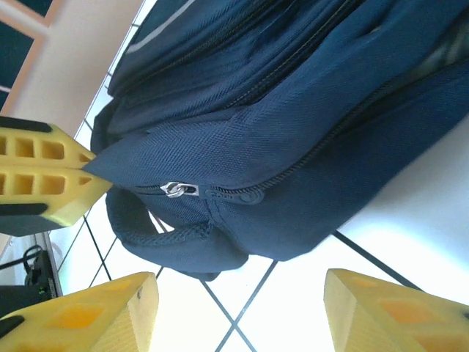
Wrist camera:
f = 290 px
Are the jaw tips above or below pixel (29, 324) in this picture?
Above.
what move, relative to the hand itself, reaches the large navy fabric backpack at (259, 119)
0.2 in right, 1.9 in up, 0.8 in forward.
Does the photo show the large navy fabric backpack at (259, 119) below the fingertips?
No.
